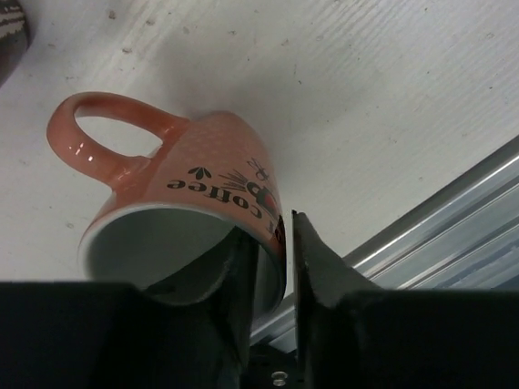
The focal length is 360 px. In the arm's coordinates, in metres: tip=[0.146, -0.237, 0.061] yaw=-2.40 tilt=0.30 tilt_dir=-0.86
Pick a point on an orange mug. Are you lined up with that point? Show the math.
Orange mug: at (207, 184)
Spot straight below the gripper: (275, 165)
Gap right in the image ≈ -0.018 m
Gap up in the image ≈ 0.038 m (measured in the arm's xy plane; from this camera angle, the point appears below the landing spot)
Image right, in the arm's axes = (cos(yaw), sin(yaw)) = (cos(-2.40), sin(-2.40)) = (-0.737, -0.675)
Image up, in the arm's axes = (-sin(yaw), cos(yaw)) = (0.675, -0.737)
Move = gap right · image right + gap up · image up = -0.018 · (-0.737, -0.675) + 0.038 · (0.675, -0.737) = (0.039, -0.016) m
New position = tip + move = (0.146, -0.237) + (0.039, -0.016) = (0.185, -0.253) m
Length of the move = √(0.039² + (-0.016)²) = 0.042 m
Lined up (within 0.02 m)? 0.042 ≥ 0.02, so no
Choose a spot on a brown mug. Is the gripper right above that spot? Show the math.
Brown mug: at (10, 18)
Spot straight below the gripper: (275, 165)
Gap right in the image ≈ -0.102 m
Gap up in the image ≈ 0.076 m
Image right, in the arm's axes = (cos(yaw), sin(yaw)) = (cos(-2.40), sin(-2.40)) = (-0.737, -0.675)
Image up, in the arm's axes = (-sin(yaw), cos(yaw)) = (0.675, -0.737)
Move = gap right · image right + gap up · image up = -0.102 · (-0.737, -0.675) + 0.076 · (0.675, -0.737) = (0.126, 0.013) m
New position = tip + move = (0.146, -0.237) + (0.126, 0.013) = (0.272, -0.224) m
Length of the move = √(0.126² + 0.013²) = 0.127 m
Lined up (within 0.02 m)? 0.127 ≥ 0.02, so no
